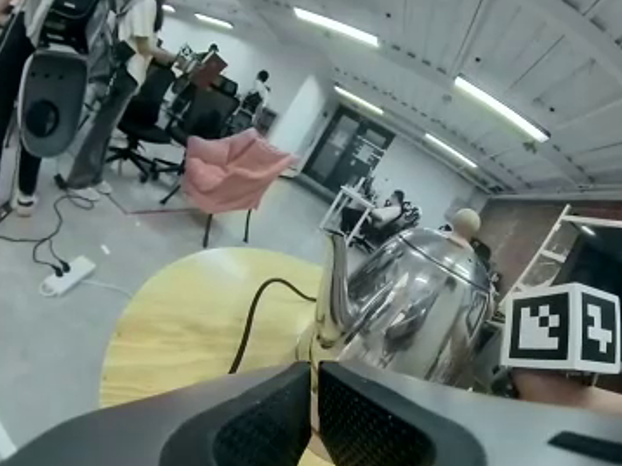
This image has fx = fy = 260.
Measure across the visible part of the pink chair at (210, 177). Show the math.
Actual size ≈ 64.6 cm
Edge pixels: (184, 162), (258, 204)
Apparent size = sqrt((258 - 184)^2 + (204 - 162)^2) = 85 px
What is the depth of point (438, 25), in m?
2.28
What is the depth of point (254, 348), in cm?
27.9
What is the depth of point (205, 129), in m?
2.62
